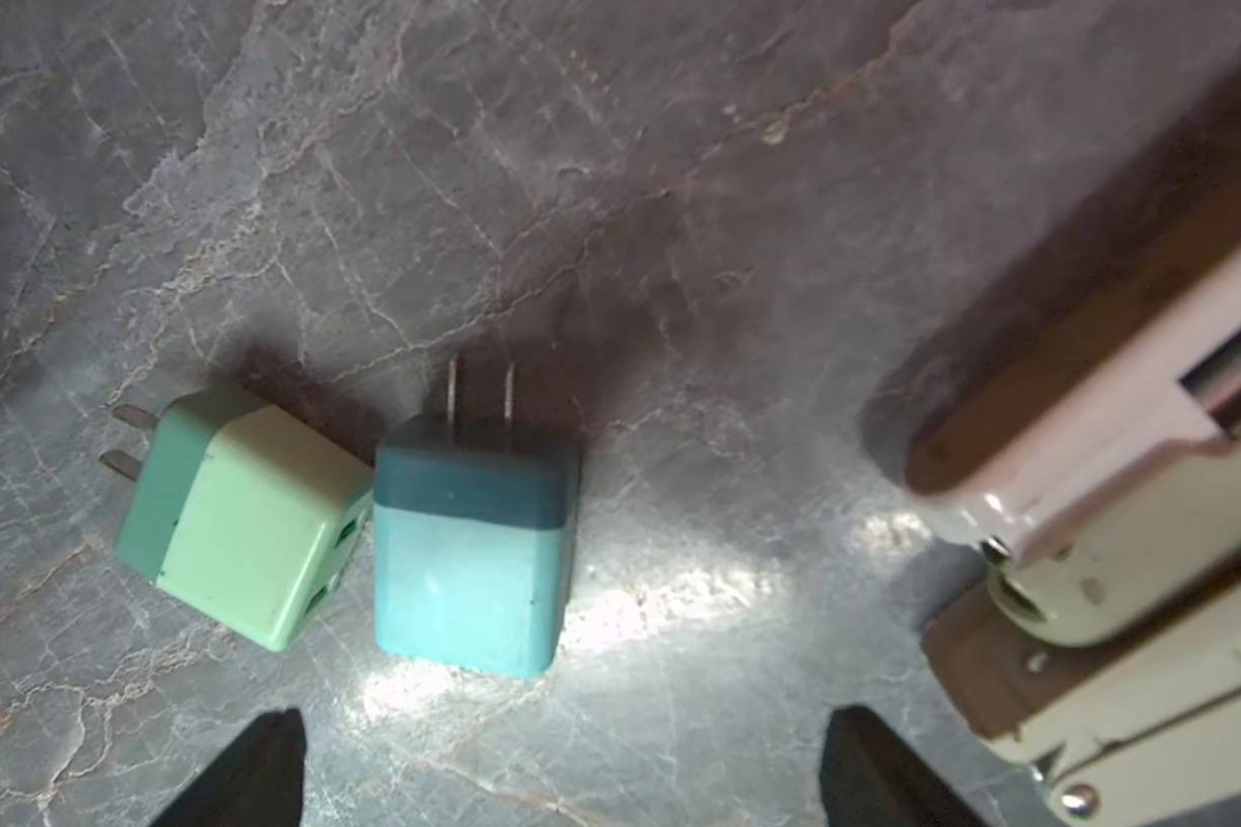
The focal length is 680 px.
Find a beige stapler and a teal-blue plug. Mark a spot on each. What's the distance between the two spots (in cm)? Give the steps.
Beige stapler: at (1233, 486), depth: about 11.1 cm
Teal-blue plug: at (474, 486), depth: about 13.6 cm
Difference across the image: about 12.8 cm
Depth difference = 13.6 - 11.1 = 2.5 cm
Distance = sqrt(difference across the image^2 + depth difference^2) = sqrt(12.8^2 + 2.5^2) = 13.0 cm
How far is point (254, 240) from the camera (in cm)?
16.7
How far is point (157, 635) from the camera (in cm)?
18.7
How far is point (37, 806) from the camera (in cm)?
20.2
